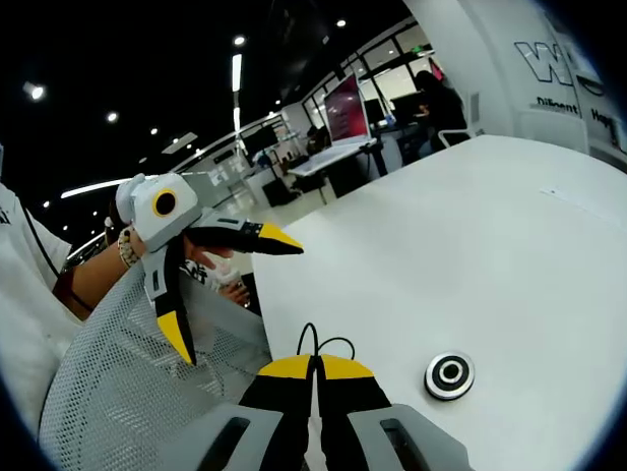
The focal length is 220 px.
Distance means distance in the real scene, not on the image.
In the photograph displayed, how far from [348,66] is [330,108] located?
401.7cm

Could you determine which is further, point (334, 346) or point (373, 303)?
point (373, 303)

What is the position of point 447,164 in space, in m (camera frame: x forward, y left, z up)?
(0.535, -0.404, 0.221)

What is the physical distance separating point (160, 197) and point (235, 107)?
4802 mm

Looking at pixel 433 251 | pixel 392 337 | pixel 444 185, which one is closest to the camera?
pixel 392 337

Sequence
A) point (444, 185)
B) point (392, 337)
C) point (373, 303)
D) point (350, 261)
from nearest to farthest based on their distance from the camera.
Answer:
point (392, 337) < point (373, 303) < point (350, 261) < point (444, 185)

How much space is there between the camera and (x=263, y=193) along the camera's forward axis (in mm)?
3808

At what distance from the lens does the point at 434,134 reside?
1611 millimetres

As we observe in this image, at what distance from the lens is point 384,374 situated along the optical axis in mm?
155

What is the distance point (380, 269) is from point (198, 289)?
24.9cm

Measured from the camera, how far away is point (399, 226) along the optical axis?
0.356 m

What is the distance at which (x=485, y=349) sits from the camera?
0.125 m

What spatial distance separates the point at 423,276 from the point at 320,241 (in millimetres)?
225

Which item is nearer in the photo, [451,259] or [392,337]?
[392,337]

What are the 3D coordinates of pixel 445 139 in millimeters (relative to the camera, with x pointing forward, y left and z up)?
(1447, -1112, 829)

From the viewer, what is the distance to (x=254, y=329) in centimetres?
28.2

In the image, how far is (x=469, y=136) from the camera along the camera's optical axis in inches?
51.01

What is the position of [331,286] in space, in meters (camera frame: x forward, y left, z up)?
(0.295, -0.026, -0.071)

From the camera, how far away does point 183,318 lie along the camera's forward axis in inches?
6.00

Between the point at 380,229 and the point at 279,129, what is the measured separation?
5.457m

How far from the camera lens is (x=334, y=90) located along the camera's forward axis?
695 millimetres

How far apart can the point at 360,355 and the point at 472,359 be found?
110mm

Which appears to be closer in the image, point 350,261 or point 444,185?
point 350,261
